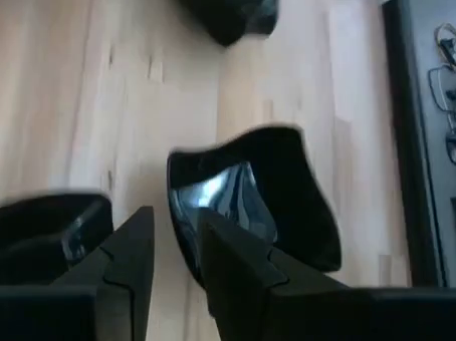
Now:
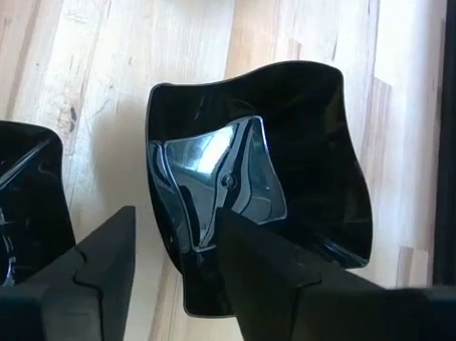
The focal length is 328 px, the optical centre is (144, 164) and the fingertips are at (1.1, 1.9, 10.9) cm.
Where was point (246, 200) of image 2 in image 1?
[246, 226]
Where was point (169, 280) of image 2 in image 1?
[193, 294]
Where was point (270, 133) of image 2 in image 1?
[257, 174]
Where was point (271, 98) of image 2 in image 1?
[253, 150]
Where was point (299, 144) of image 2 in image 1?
[278, 181]
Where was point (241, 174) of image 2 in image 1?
[238, 206]
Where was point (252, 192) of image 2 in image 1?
[250, 219]
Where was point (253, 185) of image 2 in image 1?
[249, 214]
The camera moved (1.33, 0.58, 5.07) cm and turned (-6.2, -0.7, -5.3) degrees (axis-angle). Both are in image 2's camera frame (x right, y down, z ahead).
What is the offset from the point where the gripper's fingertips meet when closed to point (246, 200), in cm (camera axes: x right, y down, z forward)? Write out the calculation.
In image 1: (246, 226)
Lens distortion: small
Corrected for the turn = (246, 226) rotated by (6.2, 0.7, 5.3) degrees = (244, 199)
Shift in x = 244 - 246 = -2 px, too small to triangulate
Depth by eye ~ 13.1 cm
Right of the camera = (x - centre x) * depth / focal length = (246 - 144) * 13.1 / 328 = 4.1 cm
Down from the camera = (y - centre y) * depth / focal length = (200 - 164) * 13.1 / 328 = 1.4 cm
From the fingertips = (right, down, depth) - fingertips = (4.1, 1.4, 13.1) - (1.1, 1.9, 10.9) = (3.0, -0.5, 2.2) cm
If I closed now, would that point be between the fingertips? no
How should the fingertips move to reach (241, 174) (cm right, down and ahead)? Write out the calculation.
In image 1: (238, 206)
Lens distortion: small
Corrected for the turn = (238, 206) rotated by (6.2, 0.7, 5.3) degrees = (239, 179)
Shift in y = 179 - 174 = 5 px, too small to triangulate
Depth by eye ~ 13.1 cm
Right of the camera = (x - centre x) * depth / focal length = (241 - 144) * 13.1 / 328 = 3.9 cm
Down from the camera = (y - centre y) * depth / focal length = (174 - 164) * 13.1 / 328 = 0.4 cm
From the fingertips = (right, down, depth) - fingertips = (3.9, 0.4, 13.1) - (1.1, 1.9, 10.9) = (2.8, -1.5, 2.2) cm
If I closed now, would that point be between the fingertips? no
